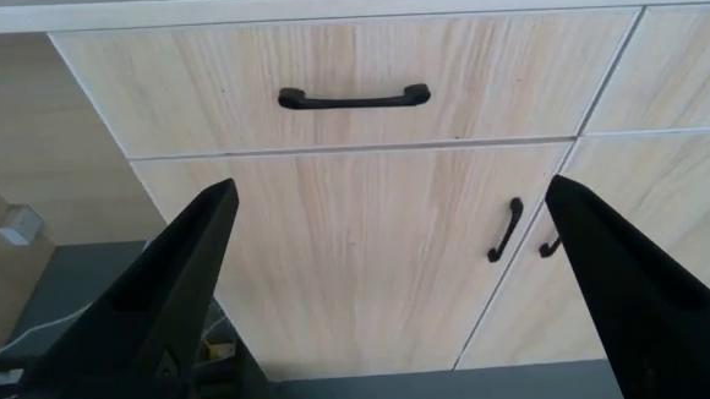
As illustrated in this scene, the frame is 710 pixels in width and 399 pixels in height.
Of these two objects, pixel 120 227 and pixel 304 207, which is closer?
pixel 304 207

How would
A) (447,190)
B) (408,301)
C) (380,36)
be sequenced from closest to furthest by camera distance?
(380,36)
(447,190)
(408,301)

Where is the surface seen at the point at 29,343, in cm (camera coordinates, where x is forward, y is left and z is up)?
(110.1, 89.1, -39.6)

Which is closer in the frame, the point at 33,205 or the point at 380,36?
the point at 380,36

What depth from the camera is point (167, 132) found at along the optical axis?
0.38 metres

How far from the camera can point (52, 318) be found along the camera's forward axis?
1.14 m

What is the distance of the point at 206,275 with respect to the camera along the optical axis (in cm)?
9.5

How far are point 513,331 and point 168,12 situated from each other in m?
0.82

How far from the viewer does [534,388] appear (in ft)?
3.04

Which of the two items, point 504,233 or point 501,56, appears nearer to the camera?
point 501,56

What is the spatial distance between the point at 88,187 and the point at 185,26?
1008 millimetres

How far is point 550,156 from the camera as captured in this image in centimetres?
46.0

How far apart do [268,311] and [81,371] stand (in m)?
0.65

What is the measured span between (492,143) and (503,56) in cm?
11.2

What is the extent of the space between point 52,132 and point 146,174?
0.73m

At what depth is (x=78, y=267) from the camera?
4.040ft

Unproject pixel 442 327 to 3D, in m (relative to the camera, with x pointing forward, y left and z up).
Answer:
(0.790, -0.174, -0.256)

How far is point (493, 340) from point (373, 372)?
0.30 meters

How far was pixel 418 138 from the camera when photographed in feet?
1.36

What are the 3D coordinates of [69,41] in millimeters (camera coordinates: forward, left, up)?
(299, 212, 117)

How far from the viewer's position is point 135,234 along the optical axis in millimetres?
1268

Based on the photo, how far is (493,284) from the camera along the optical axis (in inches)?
26.43

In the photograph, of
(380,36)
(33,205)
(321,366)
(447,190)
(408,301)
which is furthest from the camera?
(33,205)
